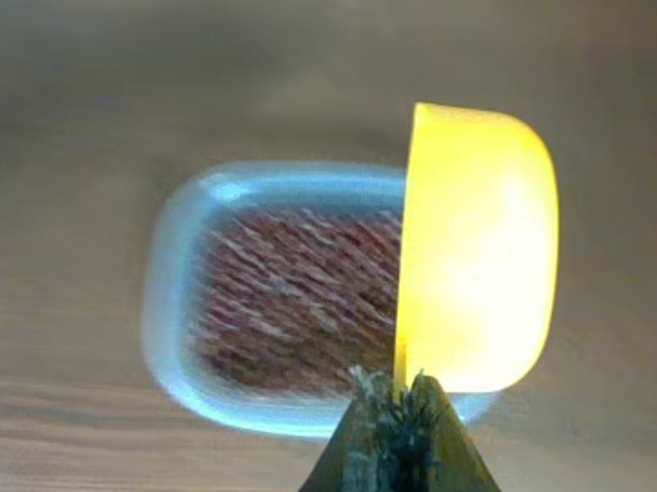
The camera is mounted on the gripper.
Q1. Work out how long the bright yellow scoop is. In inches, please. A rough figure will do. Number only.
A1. 2

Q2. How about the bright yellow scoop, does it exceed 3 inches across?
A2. No.

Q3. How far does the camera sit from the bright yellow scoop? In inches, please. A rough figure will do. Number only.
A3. 4

